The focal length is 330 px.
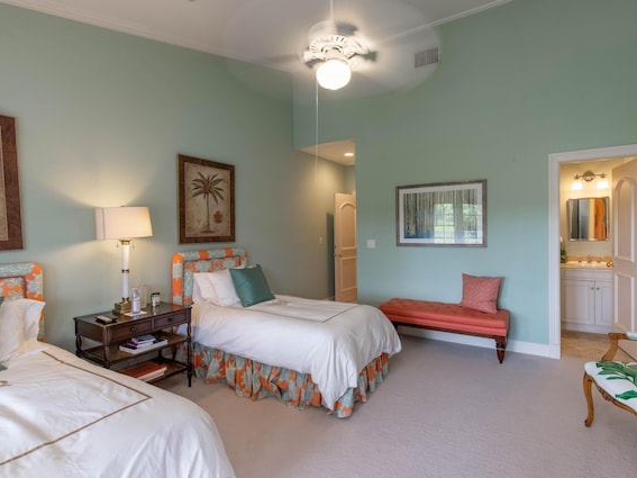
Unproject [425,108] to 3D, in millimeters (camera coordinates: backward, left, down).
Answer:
(-4190, -1363, -1655)

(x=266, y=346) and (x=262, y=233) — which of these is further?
(x=262, y=233)

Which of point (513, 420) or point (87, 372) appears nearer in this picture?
point (87, 372)

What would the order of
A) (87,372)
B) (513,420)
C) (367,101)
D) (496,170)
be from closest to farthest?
1. (87,372)
2. (513,420)
3. (496,170)
4. (367,101)

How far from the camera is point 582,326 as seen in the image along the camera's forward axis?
439 centimetres

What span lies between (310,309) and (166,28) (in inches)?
125

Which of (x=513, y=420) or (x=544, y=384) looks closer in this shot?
(x=513, y=420)

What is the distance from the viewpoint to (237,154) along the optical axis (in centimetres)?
441

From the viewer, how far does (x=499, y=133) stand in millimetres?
3724

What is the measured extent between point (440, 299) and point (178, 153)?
3.55 meters

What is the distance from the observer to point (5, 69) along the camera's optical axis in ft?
8.74

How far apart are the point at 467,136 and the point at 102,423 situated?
4162mm

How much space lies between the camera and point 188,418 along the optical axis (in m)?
1.48

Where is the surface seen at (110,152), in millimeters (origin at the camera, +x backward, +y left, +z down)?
(-3217, 1924, -805)

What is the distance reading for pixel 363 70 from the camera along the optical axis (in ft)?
14.4

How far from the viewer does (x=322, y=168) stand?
592 centimetres

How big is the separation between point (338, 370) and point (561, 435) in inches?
62.1

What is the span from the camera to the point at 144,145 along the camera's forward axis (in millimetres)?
3466

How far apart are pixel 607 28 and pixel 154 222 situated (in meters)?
4.88

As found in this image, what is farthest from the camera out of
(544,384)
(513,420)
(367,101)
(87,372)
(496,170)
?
(367,101)

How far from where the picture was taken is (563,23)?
3.30 meters

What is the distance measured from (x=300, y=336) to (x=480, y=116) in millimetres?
3224

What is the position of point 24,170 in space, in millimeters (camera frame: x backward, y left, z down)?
(-2741, 2295, -536)
